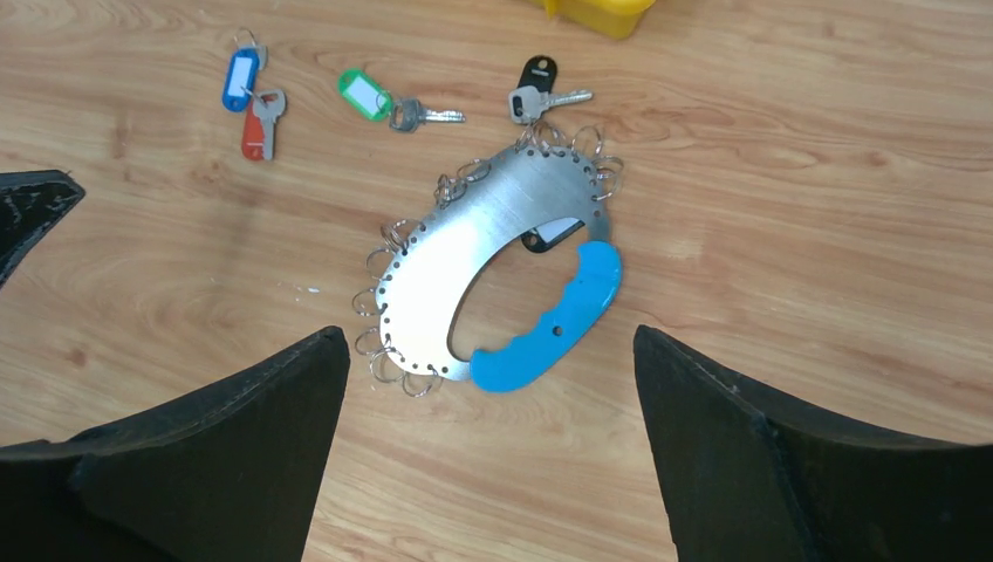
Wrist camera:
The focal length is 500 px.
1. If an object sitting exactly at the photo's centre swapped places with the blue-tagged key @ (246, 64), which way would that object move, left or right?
left
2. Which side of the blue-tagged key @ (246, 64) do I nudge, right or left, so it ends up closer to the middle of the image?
left
